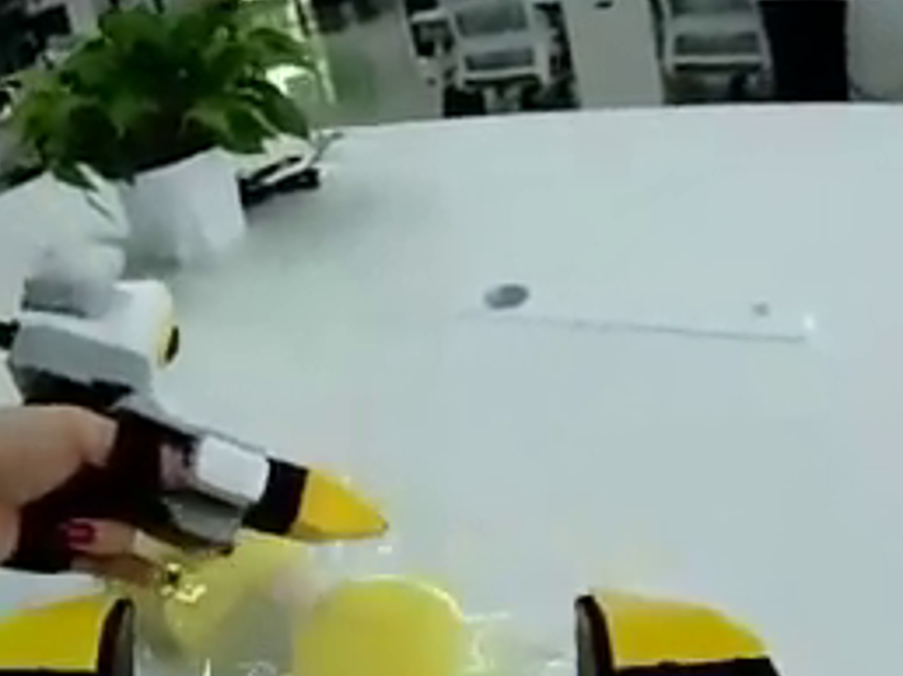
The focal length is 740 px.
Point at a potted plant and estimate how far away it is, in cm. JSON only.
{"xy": [145, 110], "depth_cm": 77.9}
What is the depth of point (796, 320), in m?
0.46
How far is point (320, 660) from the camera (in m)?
0.28
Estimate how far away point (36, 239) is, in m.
1.28
